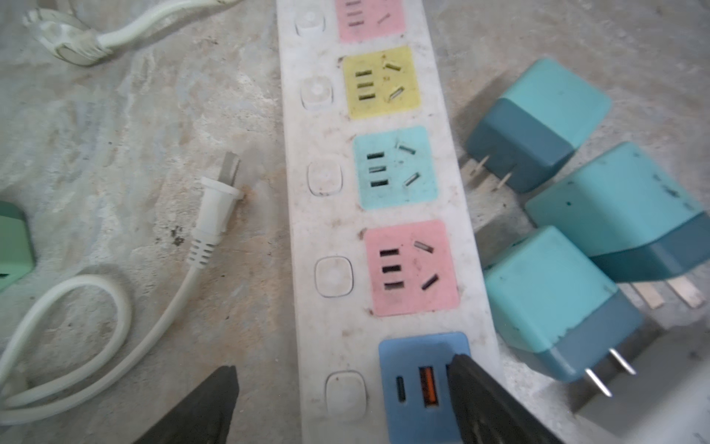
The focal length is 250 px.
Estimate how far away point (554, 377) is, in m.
0.097
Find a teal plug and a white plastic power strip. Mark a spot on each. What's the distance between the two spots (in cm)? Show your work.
Teal plug: at (563, 313), depth ≈ 9.9 cm
White plastic power strip: at (341, 329), depth ≈ 9.9 cm
Offset in the image plane ≈ 8.9 cm
Depth offset = 9.9 - 9.9 = 0.0 cm
Straight-line distance = √(offset in the image plane² + depth offset²) = √(8.9² + 0.0²) = 8.9 cm
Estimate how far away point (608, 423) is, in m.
0.097
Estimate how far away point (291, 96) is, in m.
0.128
